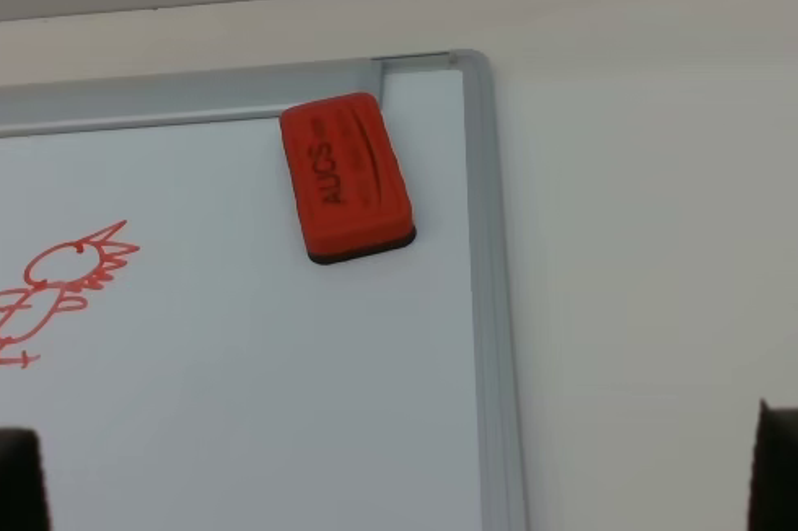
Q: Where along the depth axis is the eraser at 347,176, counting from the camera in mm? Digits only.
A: 518
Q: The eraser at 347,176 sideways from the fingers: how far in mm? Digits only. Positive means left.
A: 3
